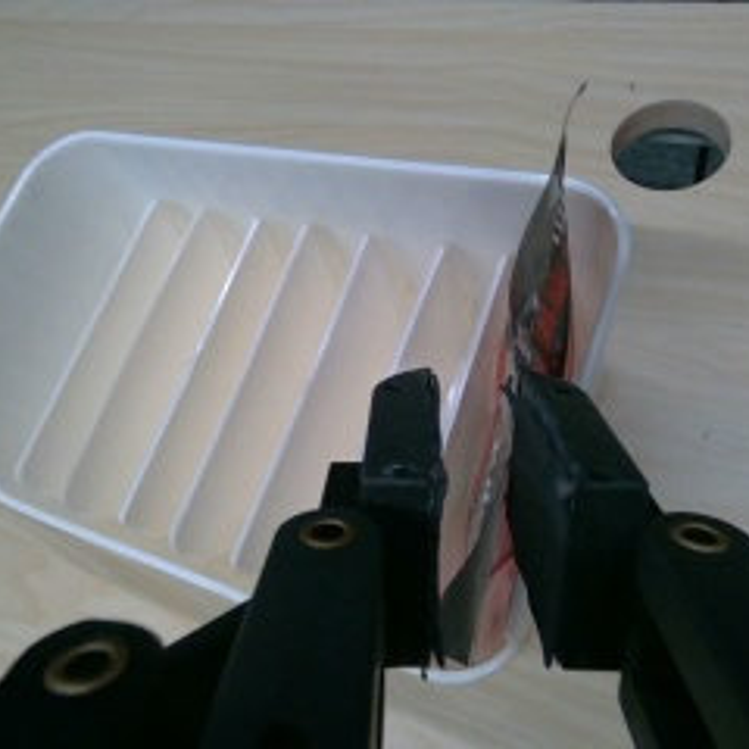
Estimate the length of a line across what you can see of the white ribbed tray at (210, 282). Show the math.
Physical size: about 15.0 cm
Opposite edges: (193, 581), (236, 143)
Size in pixels = sqrt((236 - 193)^2 + (581 - 143)^2) = 440 px
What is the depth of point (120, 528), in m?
0.241
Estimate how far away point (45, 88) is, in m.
0.448
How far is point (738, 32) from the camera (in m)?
0.308
